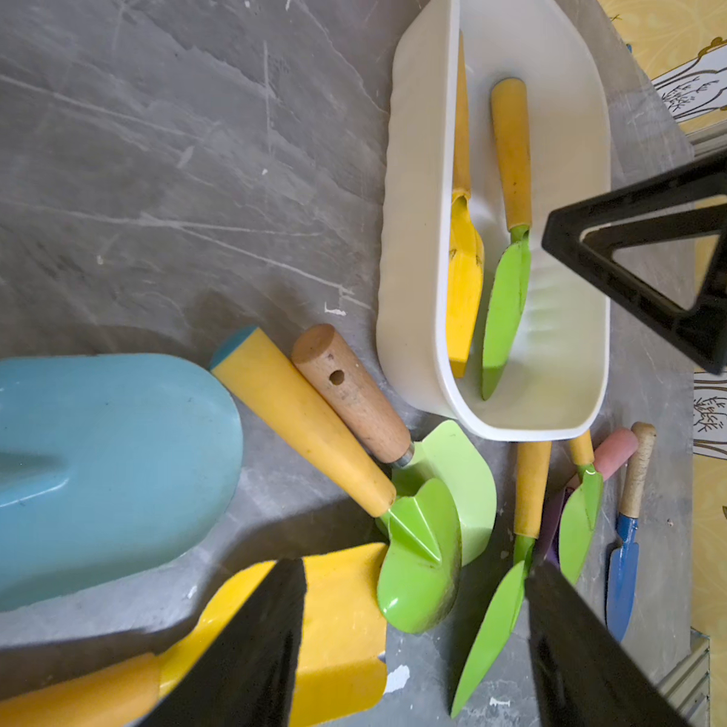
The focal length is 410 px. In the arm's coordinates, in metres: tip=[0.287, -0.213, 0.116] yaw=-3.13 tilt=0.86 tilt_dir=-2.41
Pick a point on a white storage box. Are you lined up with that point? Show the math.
White storage box: pixel (523, 41)
Where the gripper would land if it went straight down: (241, 486)
Gap right in the image ~ 0.161 m
Gap up in the image ~ 0.248 m
Image right, in the arm's axes = (cos(yaw), sin(yaw)) = (cos(-3.13), sin(-3.13)) = (-1.000, -0.012)
Image up, in the arm's axes = (-sin(yaw), cos(yaw)) = (0.012, -1.000)
Move = gap right * image right + gap up * image up = 0.161 * (-1.000, -0.012) + 0.248 * (0.012, -1.000) = (-0.158, -0.250) m
Target = tip + move = (0.287, -0.213) + (-0.158, -0.250) = (0.129, -0.463) m
Distance to move = sqrt((-0.158)**2 + (-0.250)**2) = 0.296 m
Lined up (within 0.02 m)? 0.296 >= 0.02, so no
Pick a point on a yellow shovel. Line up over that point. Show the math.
Yellow shovel: pixel (341, 672)
Where the gripper would land if it went straight down: (241, 486)
Gap right in the image ~ 0.042 m
Gap up in the image ~ -0.084 m
Image right, in the arm's axes = (cos(yaw), sin(yaw)) = (cos(-3.13), sin(-3.13)) = (-1.000, -0.012)
Image up, in the arm's axes = (-sin(yaw), cos(yaw)) = (0.012, -1.000)
Move = gap right * image right + gap up * image up = 0.042 * (-1.000, -0.012) + (-0.084) * (0.012, -1.000) = (-0.043, 0.083) m
Target = tip + move = (0.287, -0.213) + (-0.043, 0.083) = (0.244, -0.130) m
Distance to move = sqrt((-0.043)**2 + 0.083**2) = 0.093 m
Lined up to begin with (within 0.02 m)? 0.093 >= 0.02, so no
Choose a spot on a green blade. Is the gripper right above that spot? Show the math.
Green blade: pixel (511, 276)
Where the gripper would land if it went straight down: (241, 486)
Gap right in the image ~ 0.156 m
Gap up in the image ~ 0.104 m
Image right, in the arm's axes = (cos(yaw), sin(yaw)) = (cos(-3.13), sin(-3.13)) = (-1.000, -0.012)
Image up, in the arm's axes = (-sin(yaw), cos(yaw)) = (0.012, -1.000)
Move = gap right * image right + gap up * image up = 0.156 * (-1.000, -0.012) + 0.104 * (0.012, -1.000) = (-0.155, -0.106) m
Target = tip + move = (0.287, -0.213) + (-0.155, -0.106) = (0.132, -0.319) m
Distance to move = sqrt((-0.155)**2 + (-0.106)**2) = 0.188 m
Lined up (within 0.02 m)? 0.188 >= 0.02, so no
